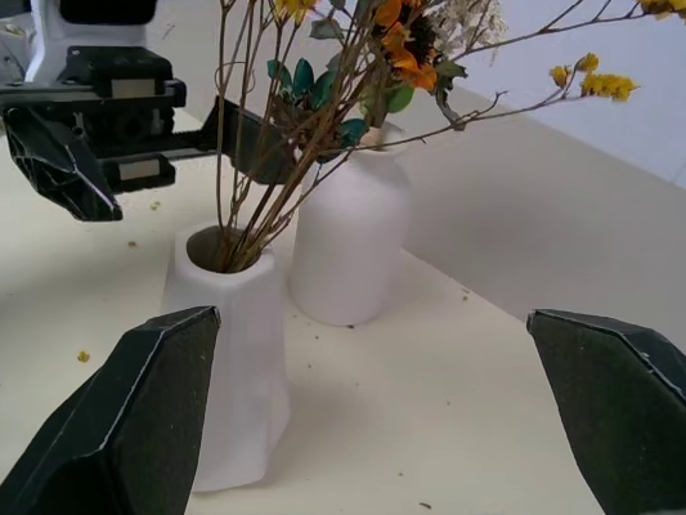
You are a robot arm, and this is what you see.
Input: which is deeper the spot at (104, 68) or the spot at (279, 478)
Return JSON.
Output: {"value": "spot at (279, 478)"}
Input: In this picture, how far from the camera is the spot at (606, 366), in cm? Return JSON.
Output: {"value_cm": 7.9}
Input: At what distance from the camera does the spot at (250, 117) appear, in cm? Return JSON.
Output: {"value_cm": 24.2}
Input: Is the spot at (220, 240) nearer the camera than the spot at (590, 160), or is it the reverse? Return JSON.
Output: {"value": "spot at (220, 240)"}
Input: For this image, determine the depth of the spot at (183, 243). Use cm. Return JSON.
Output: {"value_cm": 21.4}
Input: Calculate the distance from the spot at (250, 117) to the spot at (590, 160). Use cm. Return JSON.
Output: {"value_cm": 61.6}
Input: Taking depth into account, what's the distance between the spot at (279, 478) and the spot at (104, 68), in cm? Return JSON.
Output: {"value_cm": 23.3}
